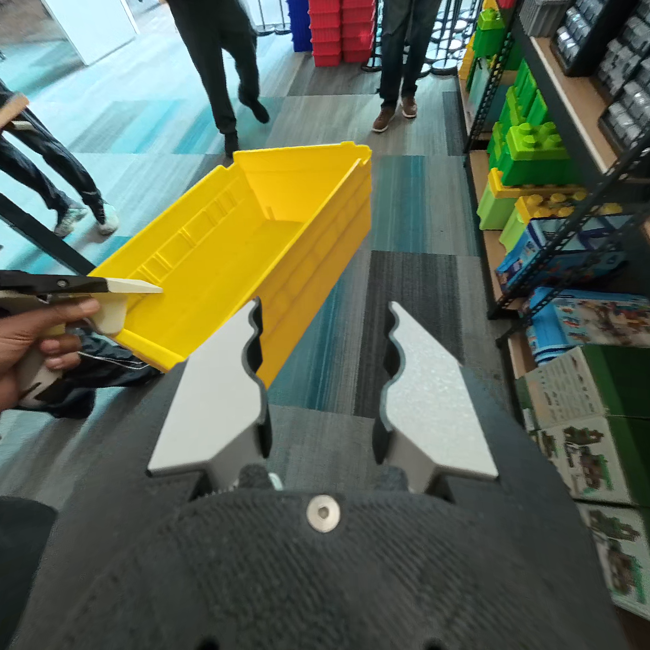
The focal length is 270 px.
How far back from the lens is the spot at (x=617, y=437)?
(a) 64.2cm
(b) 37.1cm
a
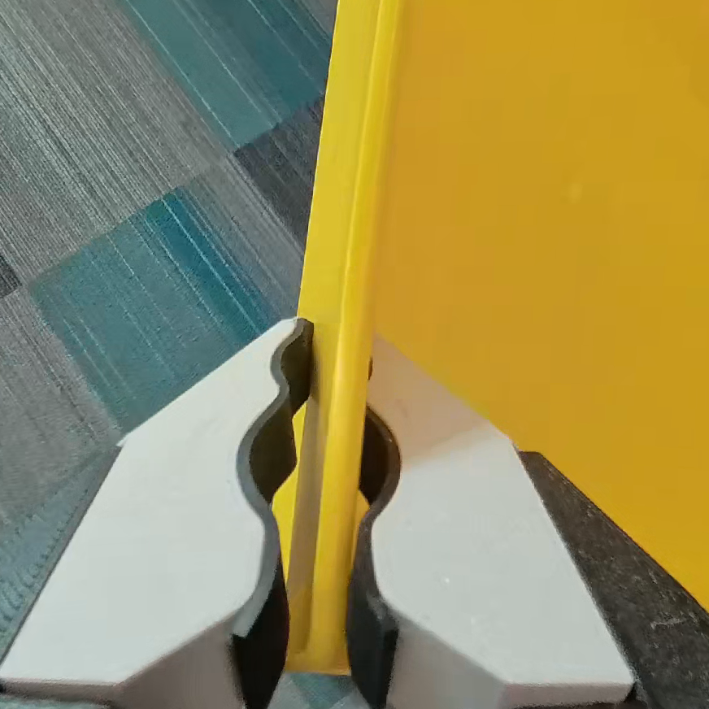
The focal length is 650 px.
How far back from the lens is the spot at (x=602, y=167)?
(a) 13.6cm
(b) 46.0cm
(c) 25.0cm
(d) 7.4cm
c
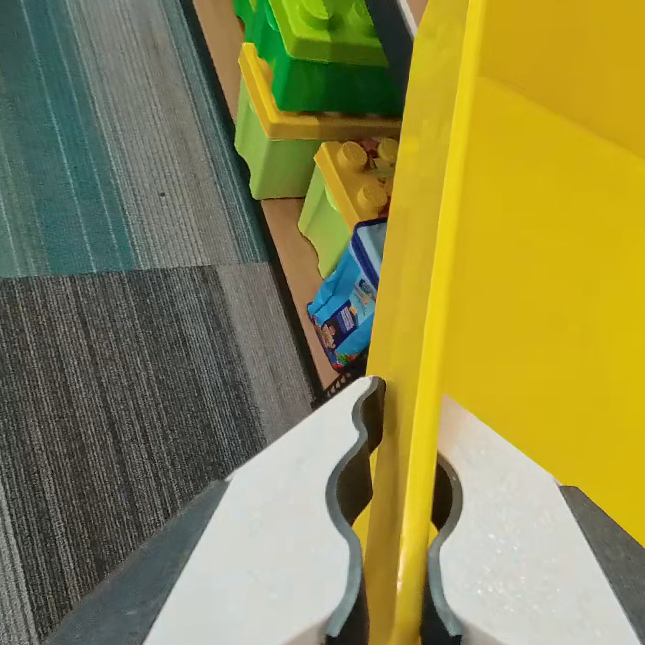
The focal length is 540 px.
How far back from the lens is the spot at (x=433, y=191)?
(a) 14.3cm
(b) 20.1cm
a
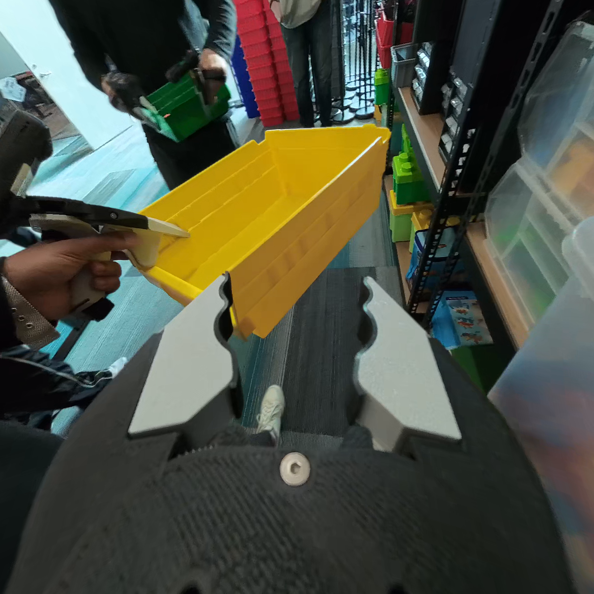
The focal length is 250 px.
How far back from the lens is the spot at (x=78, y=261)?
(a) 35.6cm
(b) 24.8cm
b
